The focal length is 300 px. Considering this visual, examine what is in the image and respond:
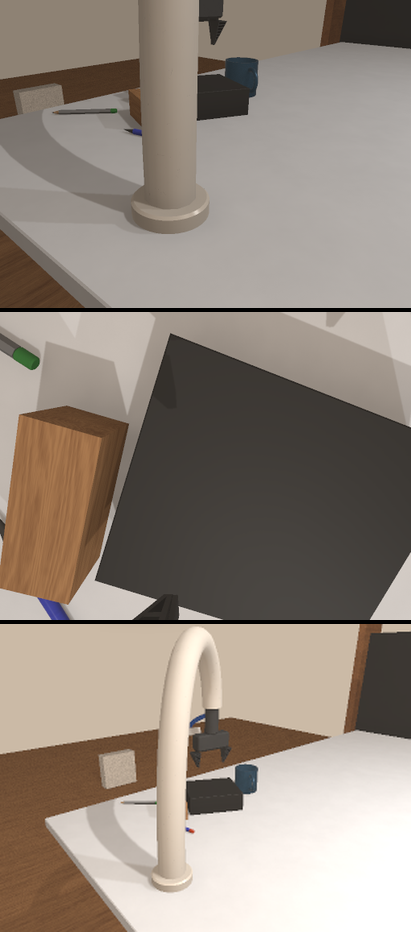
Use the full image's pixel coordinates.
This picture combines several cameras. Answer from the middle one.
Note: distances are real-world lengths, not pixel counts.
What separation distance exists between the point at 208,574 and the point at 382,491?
0.110 m

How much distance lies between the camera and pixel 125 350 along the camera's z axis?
0.663 feet

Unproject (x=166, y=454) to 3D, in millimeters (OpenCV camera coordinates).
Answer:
(-21, -6, 162)

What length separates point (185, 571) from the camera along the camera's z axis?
0.182 meters

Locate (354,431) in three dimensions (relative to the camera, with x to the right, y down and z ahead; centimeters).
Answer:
(7.7, -1.8, 15.5)

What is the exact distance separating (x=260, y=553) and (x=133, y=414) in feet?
0.411

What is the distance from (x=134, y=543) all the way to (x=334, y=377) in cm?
16.7

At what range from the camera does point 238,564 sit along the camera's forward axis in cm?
17.9

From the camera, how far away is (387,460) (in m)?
0.159

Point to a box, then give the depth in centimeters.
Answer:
(271,500), 16.7 centimeters

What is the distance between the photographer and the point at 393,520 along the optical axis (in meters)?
0.168

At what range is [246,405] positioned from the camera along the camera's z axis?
0.154m

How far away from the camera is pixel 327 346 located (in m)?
0.197

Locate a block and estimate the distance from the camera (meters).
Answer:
[59, 500], 0.176 meters

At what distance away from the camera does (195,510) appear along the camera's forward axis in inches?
6.72
